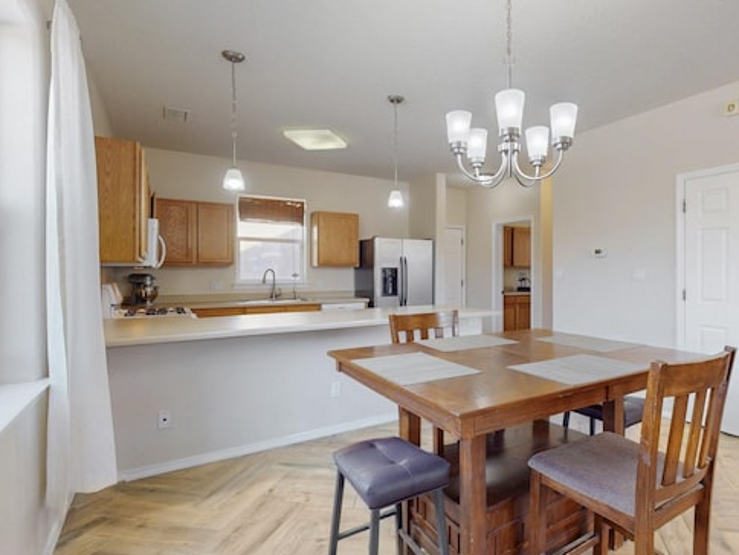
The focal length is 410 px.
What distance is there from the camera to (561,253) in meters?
4.27

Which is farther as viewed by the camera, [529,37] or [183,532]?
[529,37]

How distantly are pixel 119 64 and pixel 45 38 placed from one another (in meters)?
1.30

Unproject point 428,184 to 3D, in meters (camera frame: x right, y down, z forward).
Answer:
(0.85, -1.32, 5.90)

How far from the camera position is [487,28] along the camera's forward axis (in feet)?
7.92

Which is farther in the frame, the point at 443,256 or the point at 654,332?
the point at 443,256

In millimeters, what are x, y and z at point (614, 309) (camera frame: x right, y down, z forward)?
(2297, 301, 3758)

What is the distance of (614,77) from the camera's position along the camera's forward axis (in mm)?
2938

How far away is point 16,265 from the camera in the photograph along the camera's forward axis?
64.6 inches

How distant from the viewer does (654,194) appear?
3455 mm

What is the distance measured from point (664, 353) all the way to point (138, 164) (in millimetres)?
3041

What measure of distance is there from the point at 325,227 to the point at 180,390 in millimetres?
3372

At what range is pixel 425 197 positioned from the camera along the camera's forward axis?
5981 millimetres

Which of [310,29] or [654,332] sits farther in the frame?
[654,332]

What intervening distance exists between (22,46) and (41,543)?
6.35 ft

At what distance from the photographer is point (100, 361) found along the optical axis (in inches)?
71.4

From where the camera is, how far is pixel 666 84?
3.03 metres

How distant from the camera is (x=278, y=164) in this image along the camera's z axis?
218 inches

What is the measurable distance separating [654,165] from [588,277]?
44.2 inches

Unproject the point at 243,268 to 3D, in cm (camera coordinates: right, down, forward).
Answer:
(-163, -11, 548)

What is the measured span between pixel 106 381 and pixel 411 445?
1.35 metres

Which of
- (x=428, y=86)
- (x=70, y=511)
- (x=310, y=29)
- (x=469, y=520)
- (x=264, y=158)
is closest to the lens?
(x=469, y=520)

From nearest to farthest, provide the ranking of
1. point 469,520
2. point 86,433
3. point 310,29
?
1. point 469,520
2. point 86,433
3. point 310,29
